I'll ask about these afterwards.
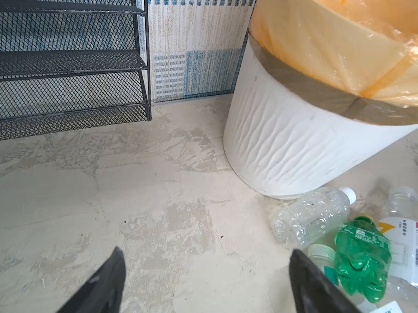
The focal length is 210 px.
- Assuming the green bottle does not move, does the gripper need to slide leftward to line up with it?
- no
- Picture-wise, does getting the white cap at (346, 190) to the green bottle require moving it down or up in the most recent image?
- down
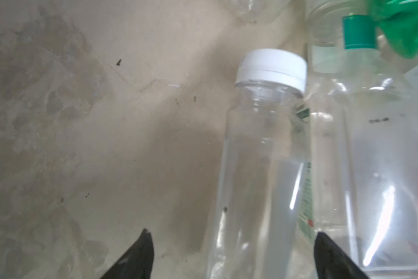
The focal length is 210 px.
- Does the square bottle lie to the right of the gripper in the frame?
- yes
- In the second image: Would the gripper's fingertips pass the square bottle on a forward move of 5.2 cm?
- yes
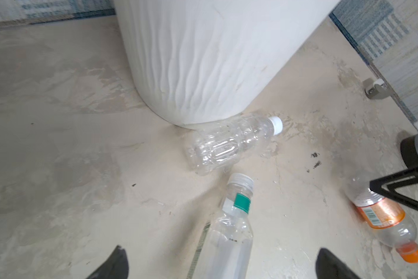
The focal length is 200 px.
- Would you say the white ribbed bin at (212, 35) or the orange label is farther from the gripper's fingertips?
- the orange label
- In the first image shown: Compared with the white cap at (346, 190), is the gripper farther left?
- yes
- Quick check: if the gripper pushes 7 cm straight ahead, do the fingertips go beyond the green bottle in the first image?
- no
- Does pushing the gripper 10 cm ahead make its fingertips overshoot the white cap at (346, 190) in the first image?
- no
